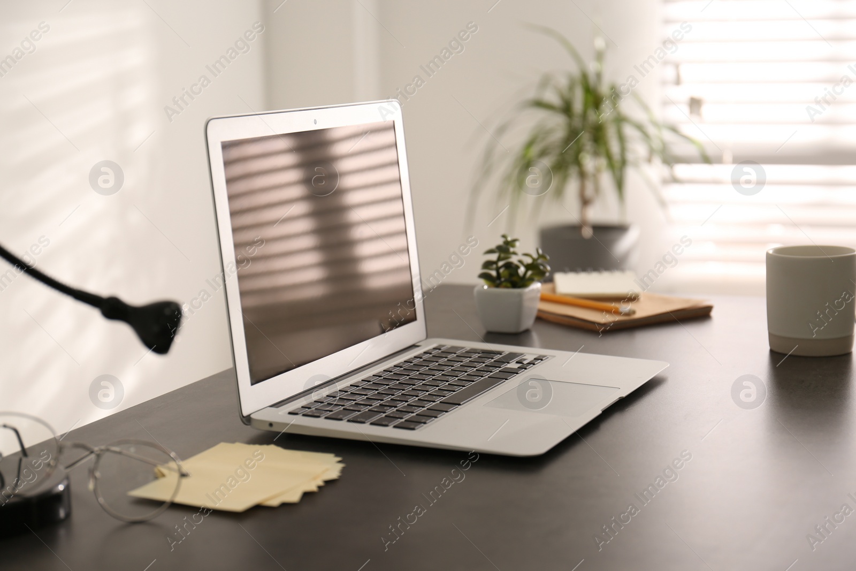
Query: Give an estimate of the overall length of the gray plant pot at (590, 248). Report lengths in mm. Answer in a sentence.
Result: The longest side of the gray plant pot at (590, 248) is approximately 153 mm.
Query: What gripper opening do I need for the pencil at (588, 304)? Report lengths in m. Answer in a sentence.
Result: The pencil at (588, 304) has a width of 0.008 m.
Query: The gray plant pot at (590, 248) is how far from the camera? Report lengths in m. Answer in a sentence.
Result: In this image, the depth of the gray plant pot at (590, 248) is roughly 1.914 m.
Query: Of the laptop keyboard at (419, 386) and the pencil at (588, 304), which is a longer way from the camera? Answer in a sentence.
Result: Of the pair the laptop keyboard at (419, 386) and the pencil at (588, 304), the one farther out is the pencil.
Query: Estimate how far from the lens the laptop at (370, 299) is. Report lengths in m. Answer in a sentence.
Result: The laptop at (370, 299) has a depth from the camera of 1.000 m.
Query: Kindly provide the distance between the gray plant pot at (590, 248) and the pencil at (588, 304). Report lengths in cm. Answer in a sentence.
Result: A straight line from the gray plant pot at (590, 248) to the pencil at (588, 304) would be 73.8 cm long.
